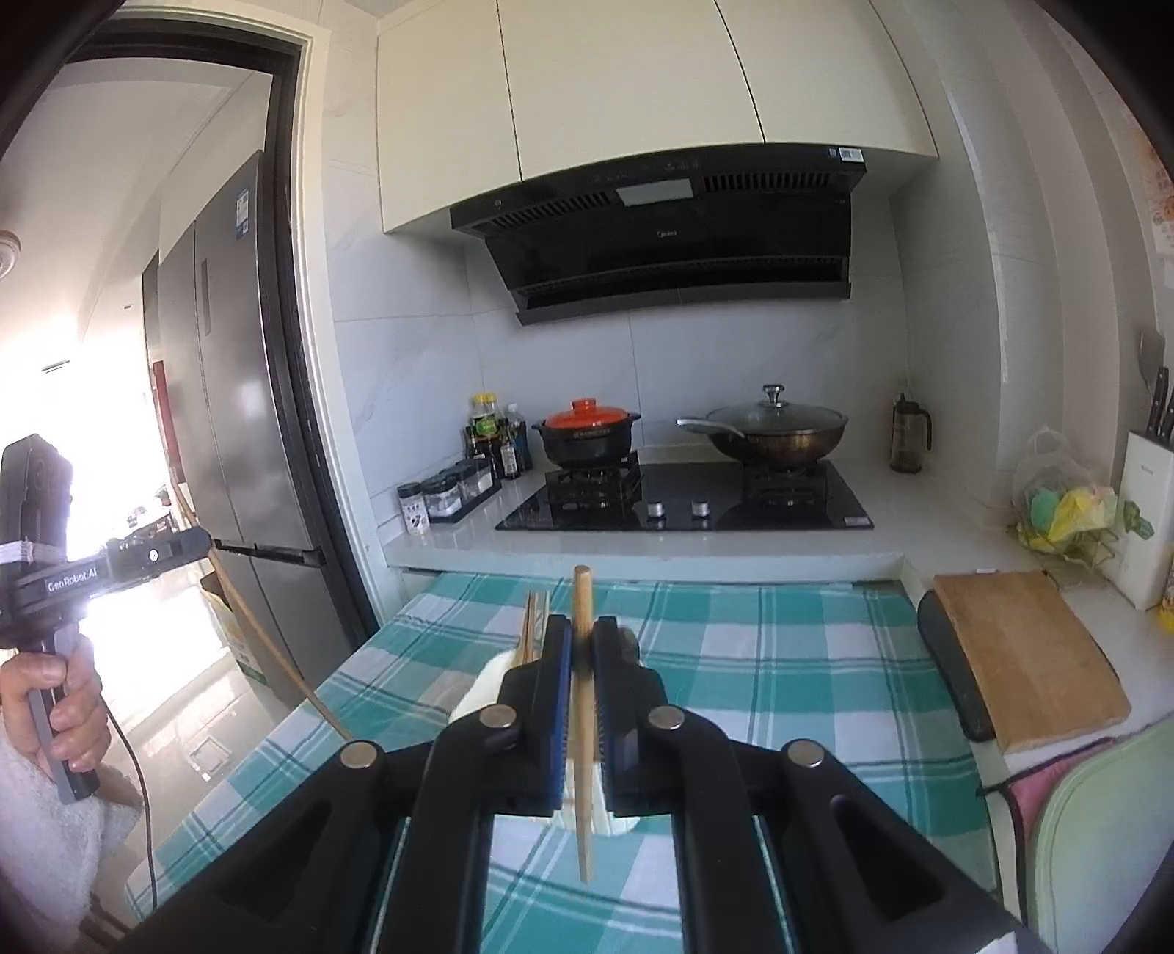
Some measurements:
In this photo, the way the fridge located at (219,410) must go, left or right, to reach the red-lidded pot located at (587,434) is right.
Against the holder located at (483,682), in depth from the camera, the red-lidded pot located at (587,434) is farther.
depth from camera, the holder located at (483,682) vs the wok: closer
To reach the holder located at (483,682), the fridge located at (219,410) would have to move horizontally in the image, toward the right.
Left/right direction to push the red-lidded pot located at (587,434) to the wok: right.
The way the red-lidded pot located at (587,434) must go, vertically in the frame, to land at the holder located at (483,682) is down.
